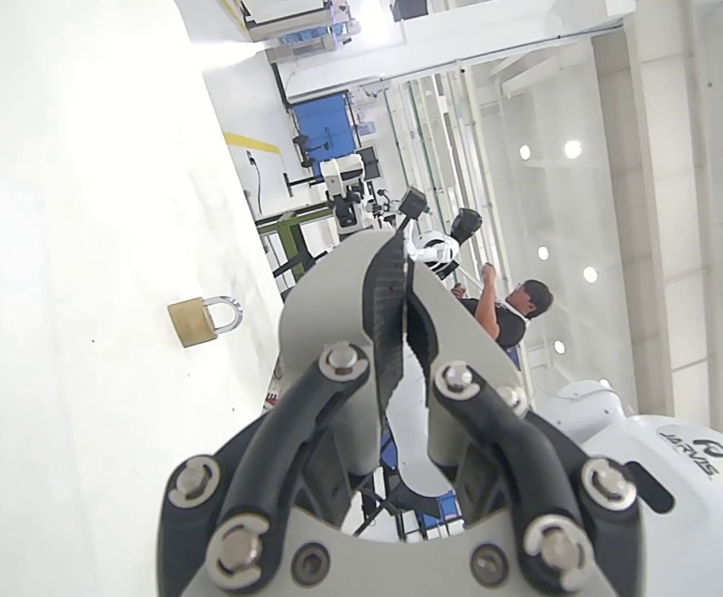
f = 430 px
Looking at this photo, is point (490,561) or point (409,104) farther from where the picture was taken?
point (409,104)
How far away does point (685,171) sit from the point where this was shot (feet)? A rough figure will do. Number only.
10
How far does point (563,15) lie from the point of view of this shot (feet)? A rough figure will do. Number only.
10
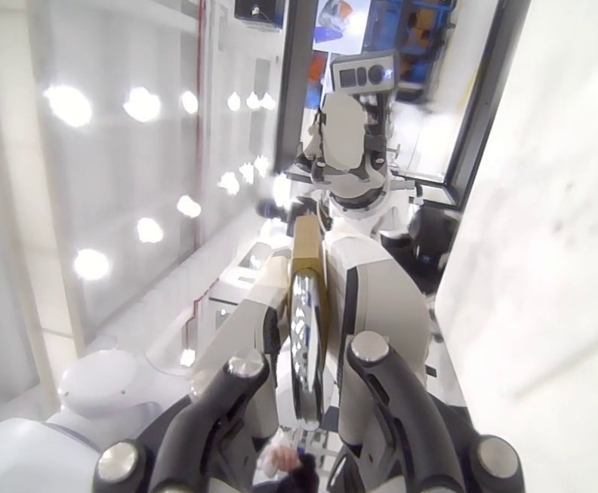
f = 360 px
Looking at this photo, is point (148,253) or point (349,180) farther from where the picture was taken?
point (148,253)
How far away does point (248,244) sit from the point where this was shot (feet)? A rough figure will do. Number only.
19
